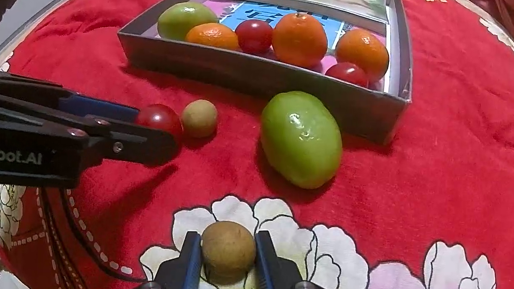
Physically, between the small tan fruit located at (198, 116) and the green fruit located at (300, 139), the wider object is the green fruit.
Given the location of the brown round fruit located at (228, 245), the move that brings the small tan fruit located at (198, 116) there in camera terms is 1.8 centimeters right, 6.4 centimeters down and 4.6 centimeters back.
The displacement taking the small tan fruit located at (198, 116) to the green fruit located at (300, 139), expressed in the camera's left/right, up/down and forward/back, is 5.3 centimeters right, 1.7 centimeters down and 3.0 centimeters back.
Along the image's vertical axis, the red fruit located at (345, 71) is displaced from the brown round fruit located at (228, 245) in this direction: up.
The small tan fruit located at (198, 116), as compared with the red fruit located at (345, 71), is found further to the left in the image.
